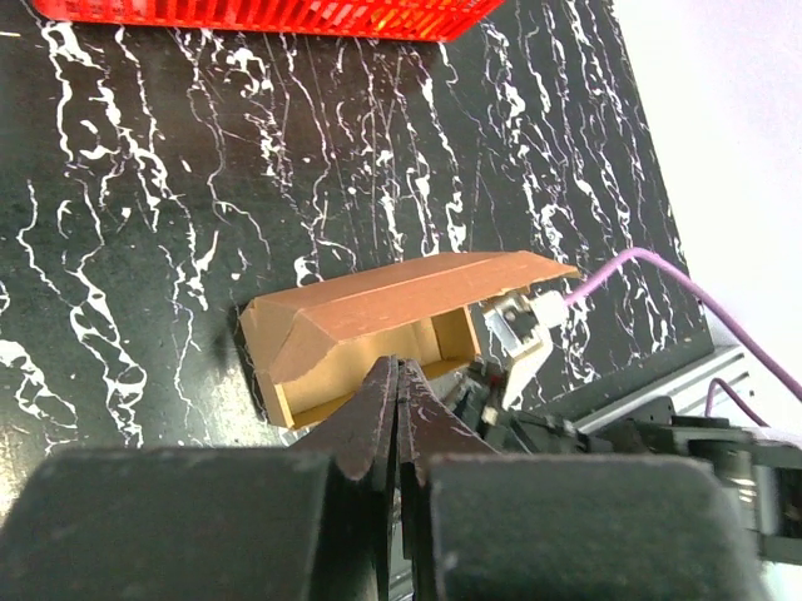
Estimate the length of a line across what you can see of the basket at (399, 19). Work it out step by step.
Actual span ≈ 35.3 cm
Edges: (75, 20), (478, 20)
Span in pixels = 478 − 75 = 403 px
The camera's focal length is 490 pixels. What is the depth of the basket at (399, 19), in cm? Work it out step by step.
Depth = focal length × actual span / span in pixels = 490 × 35.3 / 403 = 42.9 cm
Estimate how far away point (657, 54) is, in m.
0.723
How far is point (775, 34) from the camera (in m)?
0.607
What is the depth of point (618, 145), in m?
0.668
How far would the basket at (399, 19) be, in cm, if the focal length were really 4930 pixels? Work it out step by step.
Depth = focal length × actual span / span in pixels = 4930 × 35.3 / 403 = 431.8 cm
